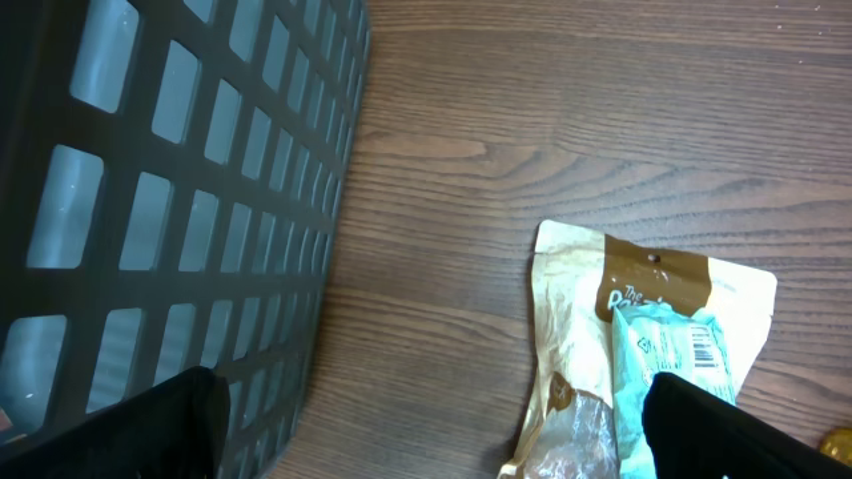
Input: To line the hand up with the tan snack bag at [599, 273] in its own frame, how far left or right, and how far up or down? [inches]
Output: Shift 4.3 inches to the right and 2.6 inches down.
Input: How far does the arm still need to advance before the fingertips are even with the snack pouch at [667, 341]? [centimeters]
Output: 12.5 centimeters ahead.
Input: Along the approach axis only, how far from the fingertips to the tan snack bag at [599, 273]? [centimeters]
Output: Estimated 16.5 centimeters.
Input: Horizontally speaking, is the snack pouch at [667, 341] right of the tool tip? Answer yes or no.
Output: Yes.
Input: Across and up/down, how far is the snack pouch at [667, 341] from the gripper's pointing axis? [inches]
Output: In the end effector's frame, pointing the fingers straight at the snack pouch at [667, 341] calls for a shift of 5.4 inches to the right and 3.5 inches down.
